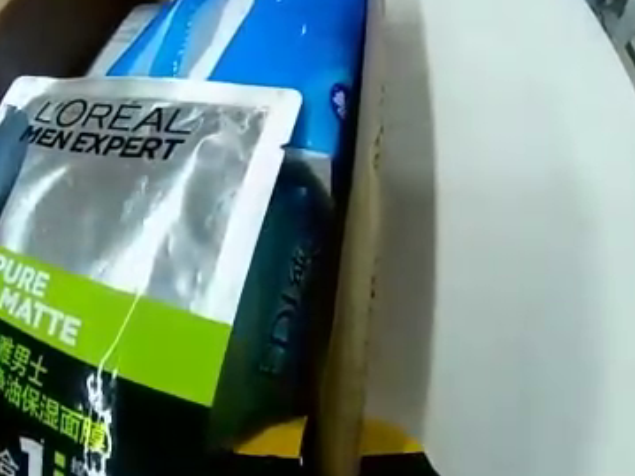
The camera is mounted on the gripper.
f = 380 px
In camera coordinates, the spot at pixel (124, 432) has a depth of 2.5 inches.
In camera coordinates, the spot at pixel (292, 259) has a depth of 3.7 inches.
In camera coordinates, the spot at pixel (522, 372) has a depth of 4.7 inches.
In camera coordinates, the spot at pixel (280, 213) has a depth of 3.6 inches.
In camera coordinates, the spot at pixel (46, 2) has a depth of 4.5 inches.
In camera coordinates, the spot at pixel (114, 365) has a depth of 2.6 inches.
Relative to the camera, the spot at pixel (450, 131) sits at a depth of 6.3 inches.
Straight-line distance, the spot at pixel (522, 372) to the spot at pixel (280, 213): 4.2 inches.
